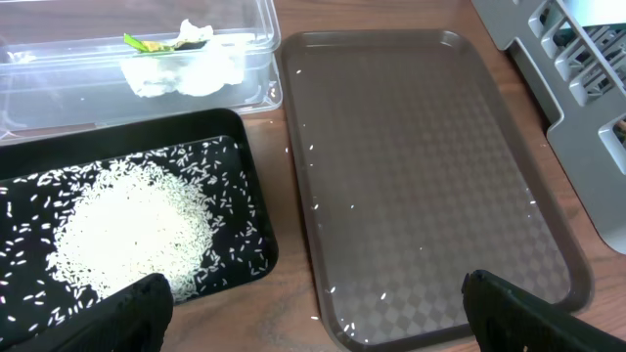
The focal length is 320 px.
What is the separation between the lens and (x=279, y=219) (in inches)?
13.51

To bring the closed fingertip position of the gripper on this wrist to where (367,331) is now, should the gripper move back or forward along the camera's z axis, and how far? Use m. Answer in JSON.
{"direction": "forward", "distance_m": 0.209}

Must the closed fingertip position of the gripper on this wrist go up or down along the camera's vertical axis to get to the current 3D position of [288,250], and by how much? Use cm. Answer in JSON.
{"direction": "down", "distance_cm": 4.3}

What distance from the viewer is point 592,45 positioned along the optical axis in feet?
1.235

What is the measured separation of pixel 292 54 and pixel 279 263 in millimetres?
287

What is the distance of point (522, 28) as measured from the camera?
0.465 m

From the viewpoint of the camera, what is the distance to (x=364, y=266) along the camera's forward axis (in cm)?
33.1

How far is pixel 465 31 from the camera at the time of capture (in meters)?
0.518

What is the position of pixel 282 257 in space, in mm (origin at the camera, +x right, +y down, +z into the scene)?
(-35, 83, 326)

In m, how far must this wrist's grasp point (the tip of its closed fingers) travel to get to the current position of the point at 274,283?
0.235

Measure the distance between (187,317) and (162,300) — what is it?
0.228 metres

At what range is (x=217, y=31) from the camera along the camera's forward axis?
44.4cm

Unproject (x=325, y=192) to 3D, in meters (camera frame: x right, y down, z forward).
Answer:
(0.011, 0.017, 0.361)

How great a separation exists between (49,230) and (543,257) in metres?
0.525

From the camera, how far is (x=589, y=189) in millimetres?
403

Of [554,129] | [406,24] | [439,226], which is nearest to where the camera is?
[439,226]

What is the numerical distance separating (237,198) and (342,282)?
14.2cm

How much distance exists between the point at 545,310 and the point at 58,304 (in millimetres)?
360

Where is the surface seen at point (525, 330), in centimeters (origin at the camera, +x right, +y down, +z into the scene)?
(4.7, 3.4, 7.0)

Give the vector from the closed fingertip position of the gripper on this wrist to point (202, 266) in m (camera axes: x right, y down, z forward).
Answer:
(-0.109, 0.054, 0.214)

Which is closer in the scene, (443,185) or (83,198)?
(83,198)

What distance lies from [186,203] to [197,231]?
3.3 centimetres

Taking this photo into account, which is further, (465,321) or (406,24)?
(406,24)

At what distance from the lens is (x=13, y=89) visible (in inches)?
11.58

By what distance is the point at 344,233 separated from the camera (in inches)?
13.53

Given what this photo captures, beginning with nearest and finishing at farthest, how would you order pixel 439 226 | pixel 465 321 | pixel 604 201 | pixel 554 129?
1. pixel 465 321
2. pixel 439 226
3. pixel 604 201
4. pixel 554 129
